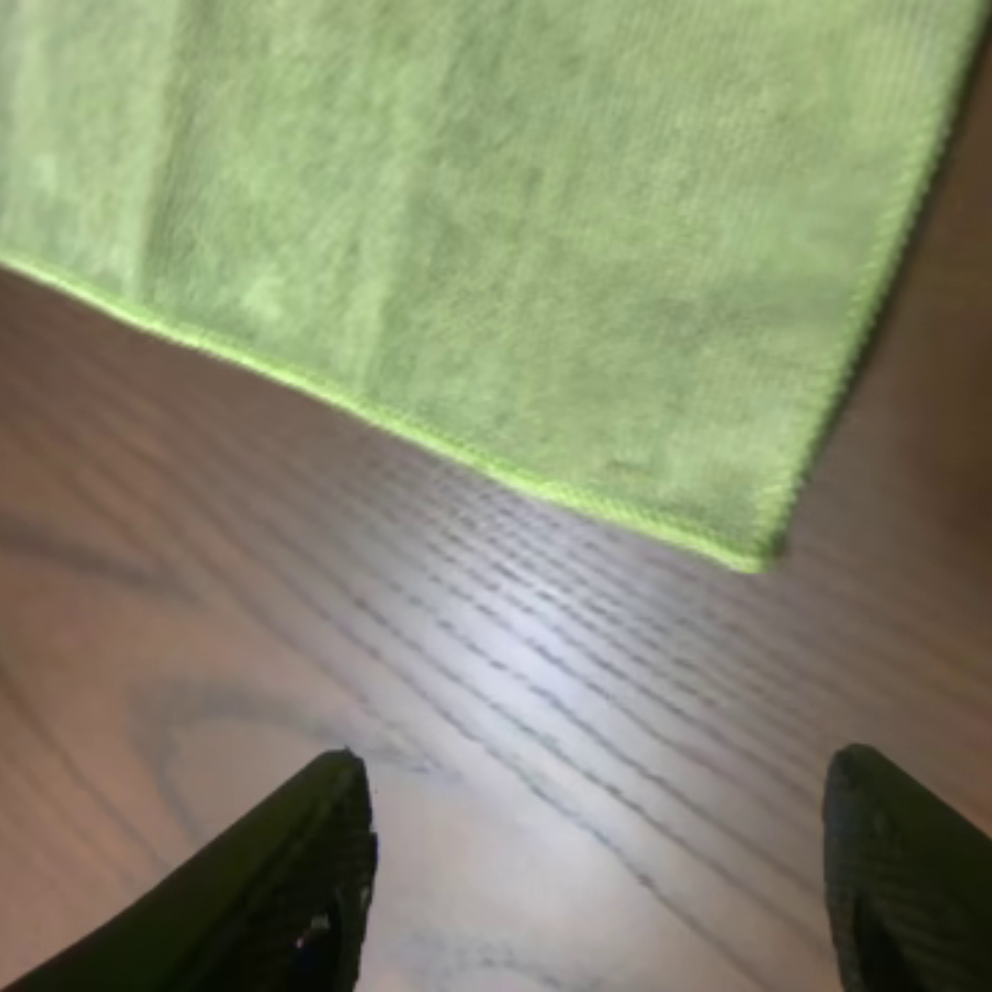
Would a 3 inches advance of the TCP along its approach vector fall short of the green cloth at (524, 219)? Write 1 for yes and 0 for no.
1
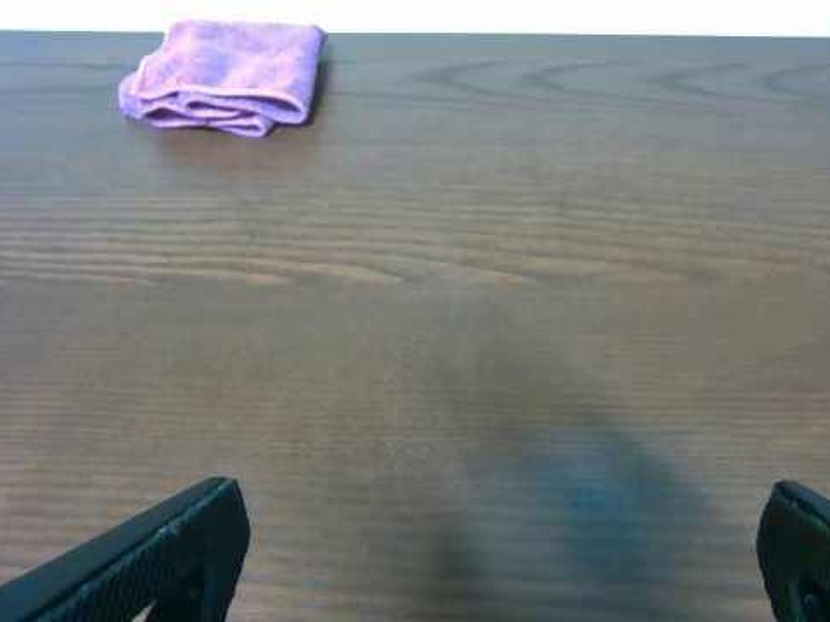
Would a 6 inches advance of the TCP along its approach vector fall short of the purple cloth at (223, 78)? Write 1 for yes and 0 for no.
1
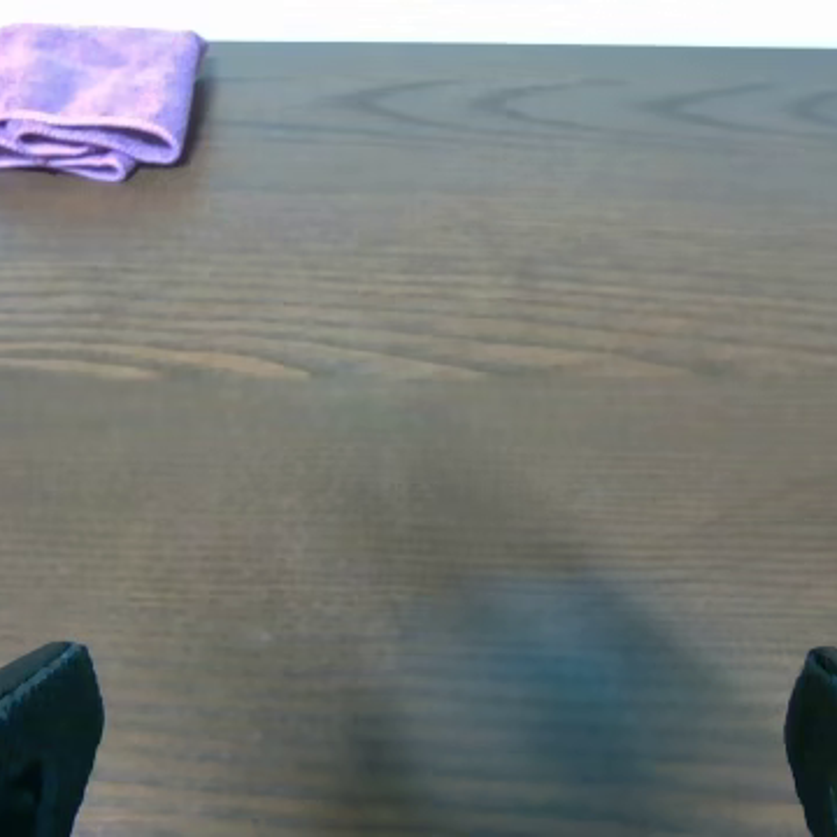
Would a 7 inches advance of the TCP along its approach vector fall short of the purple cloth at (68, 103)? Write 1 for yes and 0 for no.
1
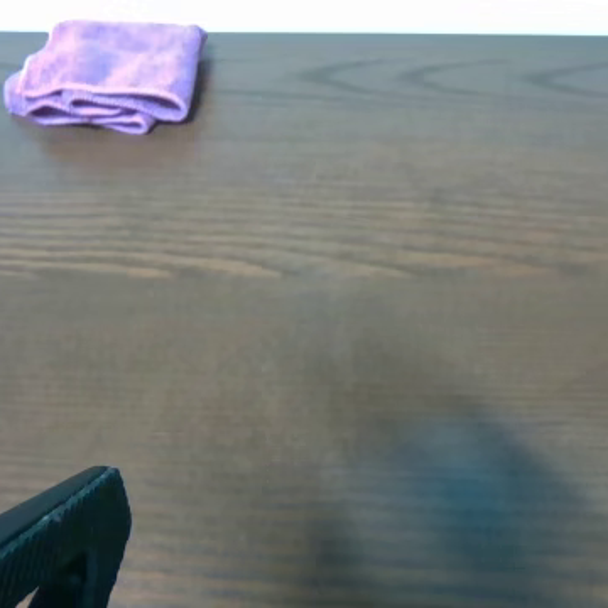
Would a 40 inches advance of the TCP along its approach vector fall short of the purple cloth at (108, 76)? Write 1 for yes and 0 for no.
0
